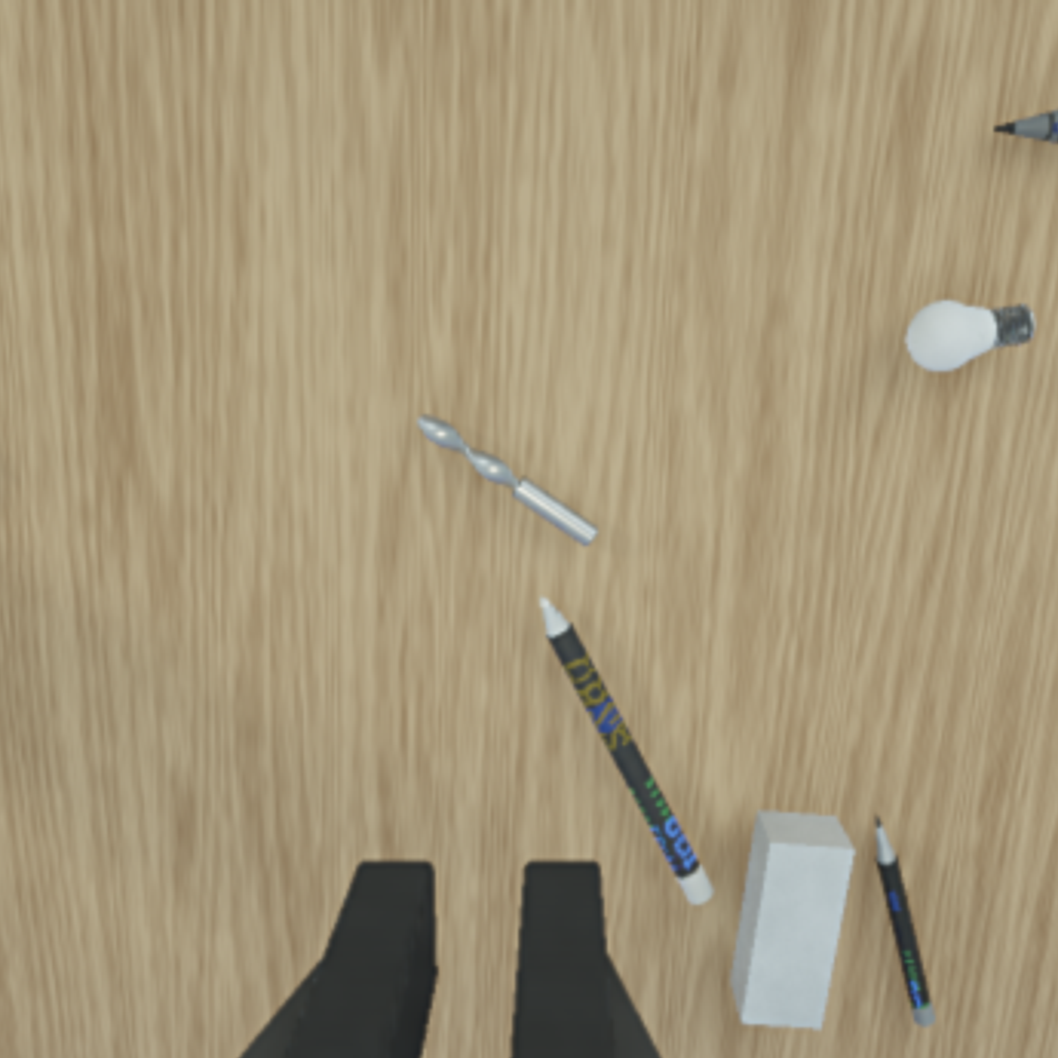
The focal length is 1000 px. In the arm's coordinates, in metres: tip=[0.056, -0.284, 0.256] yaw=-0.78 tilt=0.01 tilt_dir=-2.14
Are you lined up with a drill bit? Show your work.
Drill bit: at (504, 476)
Going straight down, the gripper lands at: (538, 486)
Offset right in the picture: about -0.012 m
Offset up in the picture: about 0.004 m
Picture right, in the arm's axes = (cos(yaw), sin(yaw)) = (cos(-0.78), sin(-0.78)) = (0.711, -0.703)
Picture up, in the arm's axes = (-sin(yaw), cos(yaw)) = (0.703, 0.711)
Move = offset right * picture right + offset up * picture up = -0.012 * (0.711, -0.703) + 0.004 * (0.703, 0.711) = (-0.006, 0.011) m
Target = tip + move = (0.056, -0.284) + (-0.006, 0.011) = (0.050, -0.273) m
Distance to move = sqrt((-0.006)^2 + 0.011^2) = 0.013 m
Lined up (within 0.02 m)? 0.013 < 0.02, so yes
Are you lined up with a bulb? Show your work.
Bulb: at (964, 332)
Going straight down, the gripper lands at: (538, 486)
Offset right in the picture: about 0.143 m
Offset up in the picture: about 0.056 m
Picture right, in the arm's axes = (cos(yaw), sin(yaw)) = (cos(-0.78), sin(-0.78)) = (0.711, -0.703)
Picture up, in the arm's axes = (-sin(yaw), cos(yaw)) = (0.703, 0.711)
Move = offset right * picture right + offset up * picture up = 0.143 * (0.711, -0.703) + 0.056 * (0.703, 0.711) = (0.141, -0.061) m
Target = tip + move = (0.056, -0.284) + (0.141, -0.061) = (0.197, -0.345) m
Distance to move = sqrt(0.141^2 + (-0.061)^2) = 0.154 m
Lined up (within 0.02 m)? 0.154 >= 0.02, so no
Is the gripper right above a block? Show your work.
Block: at (789, 918)
Going straight down, the gripper lands at: (538, 486)
Offset right in the picture: about 0.098 m
Offset up in the picture: about -0.165 m
Picture right, in the arm's axes = (cos(yaw), sin(yaw)) = (cos(-0.78), sin(-0.78)) = (0.711, -0.703)
Picture up, in the arm's axes = (-sin(yaw), cos(yaw)) = (0.703, 0.711)
Move = offset right * picture right + offset up * picture up = 0.098 * (0.711, -0.703) + (-0.165) * (0.703, 0.711) = (-0.046, -0.186) m
Target = tip + move = (0.056, -0.284) + (-0.046, -0.186) = (0.010, -0.470) m
Distance to move = sqrt((-0.046)^2 + (-0.186)^2) = 0.192 m
Lined up (within 0.02 m)? 0.192 >= 0.02, so no
